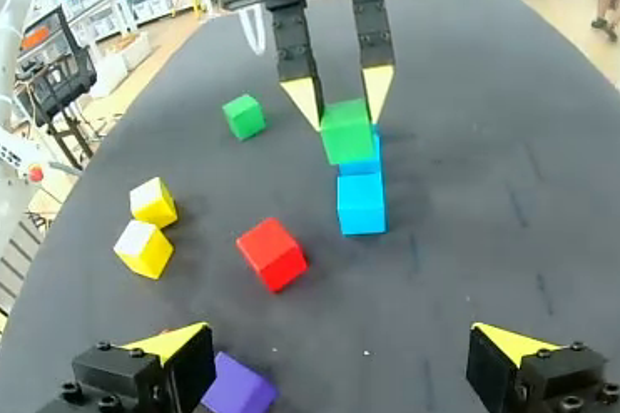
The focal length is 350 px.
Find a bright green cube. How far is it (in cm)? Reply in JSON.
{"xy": [345, 126], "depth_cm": 21.1}
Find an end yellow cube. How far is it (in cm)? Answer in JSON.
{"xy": [151, 199], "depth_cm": 25.1}
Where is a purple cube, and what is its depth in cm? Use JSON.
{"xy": [239, 397], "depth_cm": 15.0}
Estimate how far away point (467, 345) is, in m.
0.18
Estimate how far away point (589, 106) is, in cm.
32.3
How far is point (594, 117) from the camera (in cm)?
30.9
